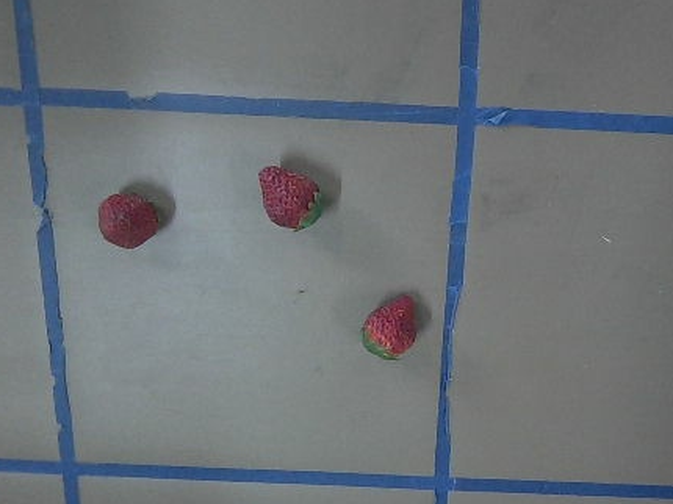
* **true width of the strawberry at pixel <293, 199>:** 3 centimetres
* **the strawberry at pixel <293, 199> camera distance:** 39 centimetres
